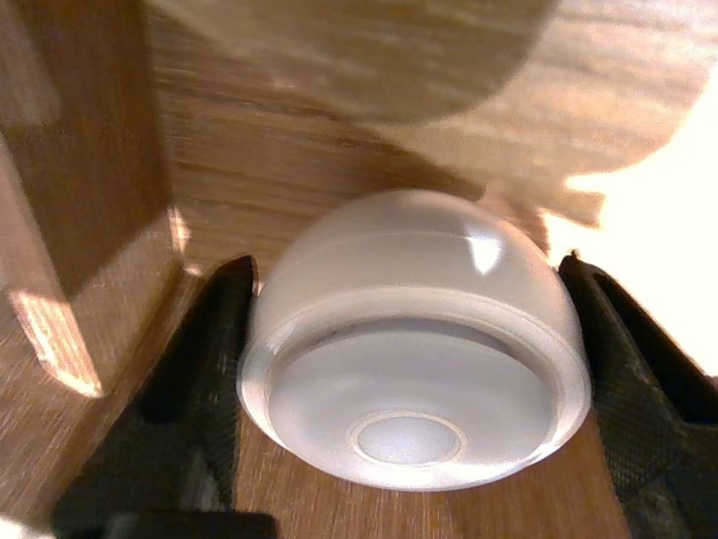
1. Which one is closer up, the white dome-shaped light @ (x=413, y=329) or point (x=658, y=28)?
the white dome-shaped light @ (x=413, y=329)
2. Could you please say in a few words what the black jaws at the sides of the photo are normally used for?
Gripping and holding objects
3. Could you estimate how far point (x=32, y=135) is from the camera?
about 10.6 centimeters
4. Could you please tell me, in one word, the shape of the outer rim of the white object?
Round
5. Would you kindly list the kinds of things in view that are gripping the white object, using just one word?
Fingers
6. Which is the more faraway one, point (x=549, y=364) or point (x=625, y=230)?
point (x=625, y=230)
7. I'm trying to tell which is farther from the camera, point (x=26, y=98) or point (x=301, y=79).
point (x=301, y=79)
